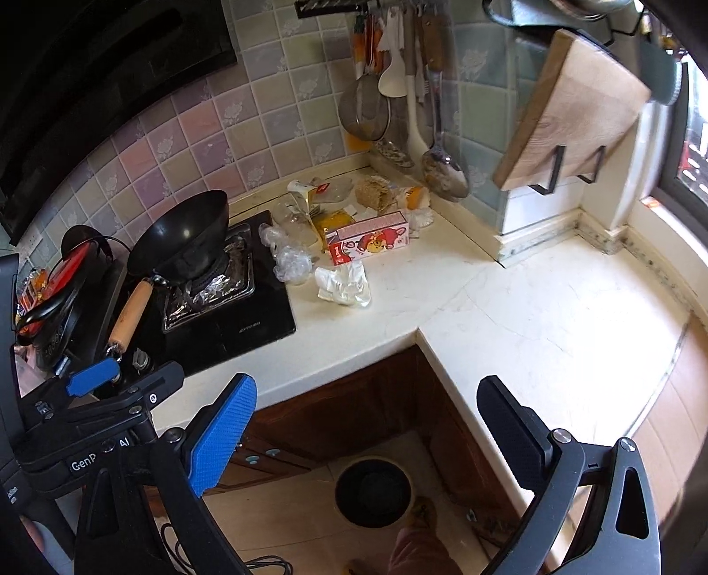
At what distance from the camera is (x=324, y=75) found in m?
0.531

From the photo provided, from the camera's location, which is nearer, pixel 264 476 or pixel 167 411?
pixel 167 411

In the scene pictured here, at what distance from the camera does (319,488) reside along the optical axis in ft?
2.743

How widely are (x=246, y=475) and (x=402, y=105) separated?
1.052m

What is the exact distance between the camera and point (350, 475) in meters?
0.737

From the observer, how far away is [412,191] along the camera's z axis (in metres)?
0.506

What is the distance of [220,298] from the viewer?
1.460 feet

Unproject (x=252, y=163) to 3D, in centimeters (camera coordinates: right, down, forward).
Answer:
(-29.3, -36.6, 62.7)

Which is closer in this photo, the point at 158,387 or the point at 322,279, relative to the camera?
the point at 158,387

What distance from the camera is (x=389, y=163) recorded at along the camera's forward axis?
62.8cm

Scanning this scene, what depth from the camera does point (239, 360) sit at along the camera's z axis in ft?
1.232

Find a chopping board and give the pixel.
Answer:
(571, 115)

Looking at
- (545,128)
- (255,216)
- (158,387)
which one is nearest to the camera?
(158,387)

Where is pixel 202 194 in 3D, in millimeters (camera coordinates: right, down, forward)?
(-342, -227, 485)

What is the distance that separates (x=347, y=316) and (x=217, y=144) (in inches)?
22.56

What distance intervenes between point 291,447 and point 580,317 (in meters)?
0.667

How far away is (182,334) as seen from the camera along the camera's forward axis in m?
0.417

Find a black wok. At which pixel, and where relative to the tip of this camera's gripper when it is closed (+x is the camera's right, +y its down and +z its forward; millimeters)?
(186, 235), offset (-377, -177, 362)

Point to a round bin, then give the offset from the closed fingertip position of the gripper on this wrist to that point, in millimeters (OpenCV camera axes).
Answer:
[373, 492], offset (40, 624, 647)

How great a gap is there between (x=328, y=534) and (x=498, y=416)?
1.032 metres
